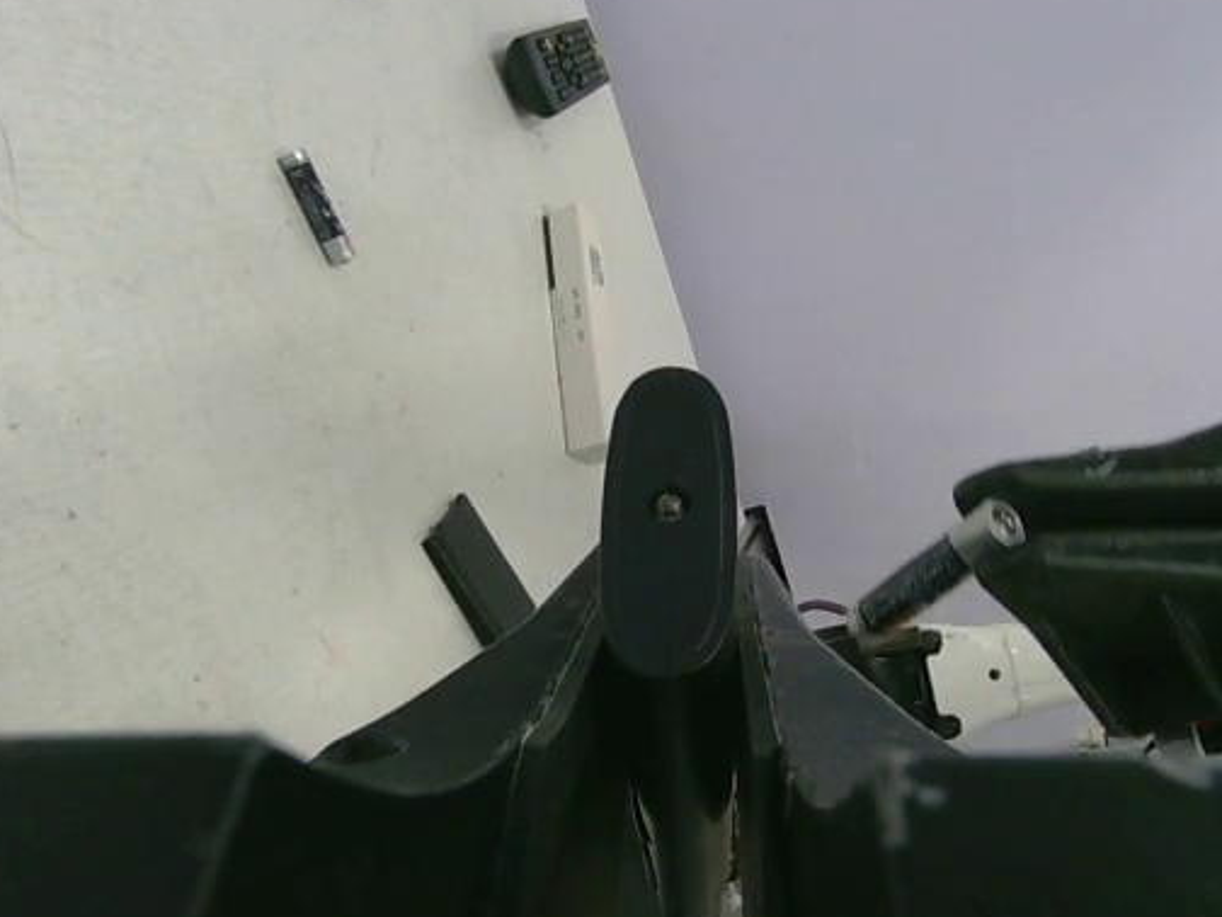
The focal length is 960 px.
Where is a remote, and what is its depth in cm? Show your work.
Pixel: (556, 66)
Endpoints: (541, 29), (566, 105)
Size in pixels = √((566 − 541)² + (105 − 29)²) = 80 px
Actual size ≈ 4.6 cm
Distance = focal length × actual size ÷ size in pixels = 960 × 4.6 ÷ 80 = 55.2 cm
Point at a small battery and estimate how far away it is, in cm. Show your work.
Pixel: (297, 168)
Endpoints: (289, 153), (344, 263)
Size in pixels = √((344 − 289)² + (263 − 153)²) = 123 px
Actual size ≈ 4.3 cm
Distance = focal length × actual size ÷ size in pixels = 960 × 4.3 ÷ 123 = 33.6 cm
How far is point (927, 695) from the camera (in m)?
0.511
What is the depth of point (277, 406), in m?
0.316
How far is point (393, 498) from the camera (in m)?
0.363
